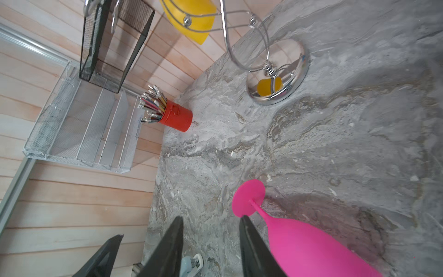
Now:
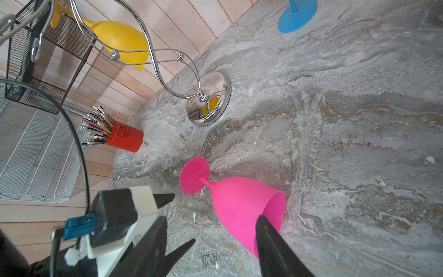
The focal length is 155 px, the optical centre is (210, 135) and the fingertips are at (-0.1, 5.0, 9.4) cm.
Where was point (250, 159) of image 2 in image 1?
[344, 145]
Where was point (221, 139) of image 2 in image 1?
[295, 119]
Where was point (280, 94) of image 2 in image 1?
[400, 59]
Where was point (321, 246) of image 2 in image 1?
out of view
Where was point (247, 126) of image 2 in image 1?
[338, 103]
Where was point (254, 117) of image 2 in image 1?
[349, 92]
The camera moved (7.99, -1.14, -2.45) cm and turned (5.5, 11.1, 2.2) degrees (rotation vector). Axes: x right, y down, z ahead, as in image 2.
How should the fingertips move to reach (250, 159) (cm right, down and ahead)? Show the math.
Same point in image 1: (344, 145)
Lens distortion: small
Corrected for the turn = (344, 145) rotated by (-5.5, -11.1, -2.2) degrees = (300, 154)
Parallax in x = 300 - 250 = 50 px
Pixels from centre = 300 - 210 = 90 px
Depth = (focal length * move right - pixels from centre * move ahead) / parallax = (155 * 7.99 - 90 * (-2.45)) / 50 = (1238.45 - (-220.5)) / 50 = 1458.95 / 50 = 29.2 cm
Right of the camera: about 7.6 cm
Down from the camera: about 4.2 cm
Offset = (right, down, depth) - fingertips = (7.6, 4.2, 29.2) - (-0.1, 5.0, 9.4) = (7.7, -0.8, 19.8) cm
Between the fingers? no
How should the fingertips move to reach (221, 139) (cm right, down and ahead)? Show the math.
Same point in image 1: (295, 119)
Lens distortion: small
Corrected for the turn = (295, 119) rotated by (-5.5, -11.1, -2.2) degrees = (259, 132)
Parallax in x = 259 - 221 = 38 px
Pixels from centre = 259 - 210 = 49 px
Depth = (focal length * move right - pixels from centre * move ahead) / parallax = (155 * 7.99 - 49 * (-2.45)) / 38 = (1238.45 - (-120.05)) / 38 = 1358.5 / 38 = 35.8 cm
Right of the camera: about 2.4 cm
Down from the camera: about 0.8 cm
Offset = (right, down, depth) - fingertips = (2.4, 0.8, 35.8) - (-0.1, 5.0, 9.4) = (2.5, -4.2, 26.4) cm
Between the fingers? no
